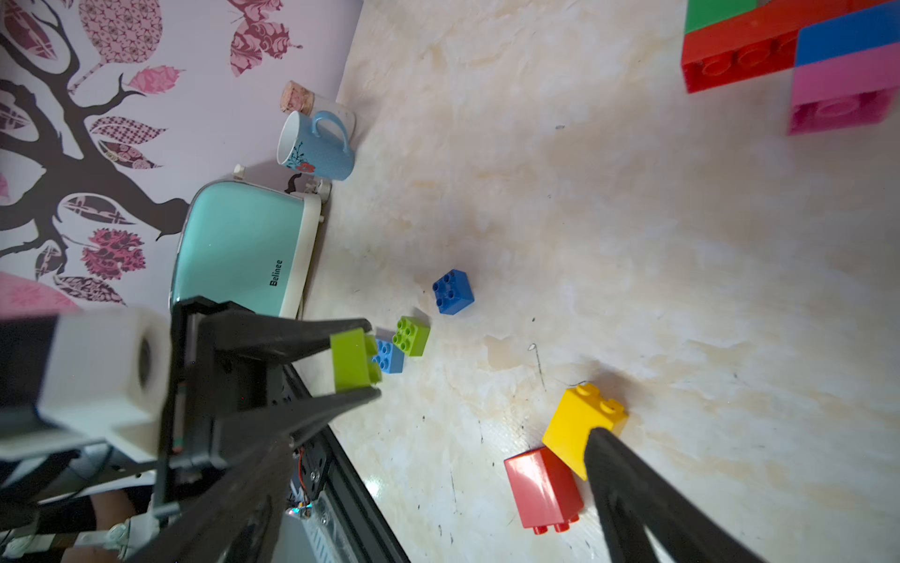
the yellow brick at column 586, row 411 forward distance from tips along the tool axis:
7.7 centimetres.
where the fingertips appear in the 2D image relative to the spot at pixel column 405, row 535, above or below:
Above.
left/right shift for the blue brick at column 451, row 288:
1.1 centimetres to the right.
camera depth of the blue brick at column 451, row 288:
31.1 centimetres.
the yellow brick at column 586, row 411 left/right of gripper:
Right.
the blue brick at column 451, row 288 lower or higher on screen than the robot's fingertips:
Higher.
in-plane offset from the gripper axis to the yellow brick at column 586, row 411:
9.1 centimetres to the right, then 7.2 centimetres down.
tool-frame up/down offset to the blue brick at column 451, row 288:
6.5 centimetres down.
